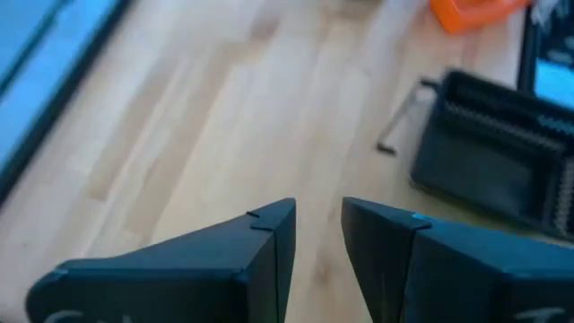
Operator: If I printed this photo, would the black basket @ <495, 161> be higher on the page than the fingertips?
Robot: yes
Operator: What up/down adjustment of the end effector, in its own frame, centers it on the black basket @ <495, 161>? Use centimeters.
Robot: 5.0 down
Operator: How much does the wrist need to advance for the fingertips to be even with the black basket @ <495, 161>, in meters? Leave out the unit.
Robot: 0.203
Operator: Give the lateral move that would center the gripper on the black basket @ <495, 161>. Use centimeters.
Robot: 21.7 to the right
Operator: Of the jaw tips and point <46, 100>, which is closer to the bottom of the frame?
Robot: the jaw tips
